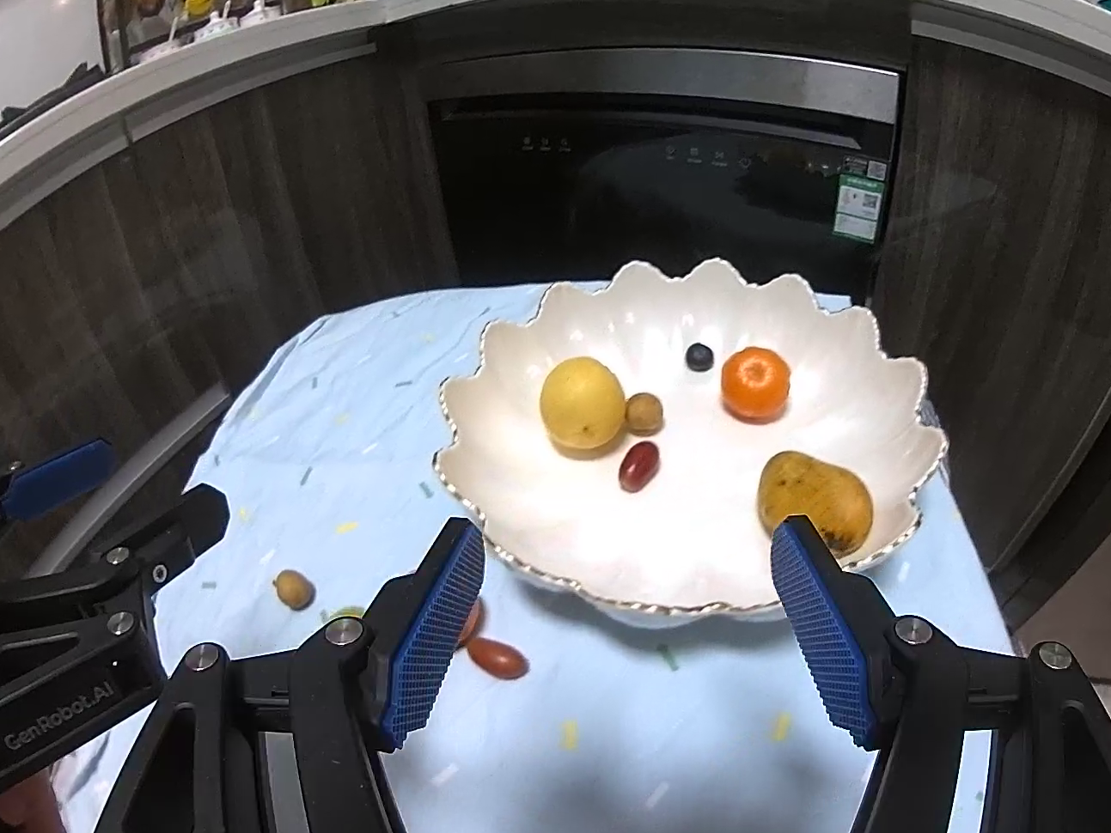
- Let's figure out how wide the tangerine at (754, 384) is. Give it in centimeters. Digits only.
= 4.5
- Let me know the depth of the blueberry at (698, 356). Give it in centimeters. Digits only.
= 39.1
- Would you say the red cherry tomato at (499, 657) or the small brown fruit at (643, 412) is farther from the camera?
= small brown fruit
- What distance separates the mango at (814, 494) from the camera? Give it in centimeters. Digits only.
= 24.9
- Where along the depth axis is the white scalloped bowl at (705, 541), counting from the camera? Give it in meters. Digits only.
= 0.281
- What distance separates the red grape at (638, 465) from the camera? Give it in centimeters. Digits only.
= 30.8
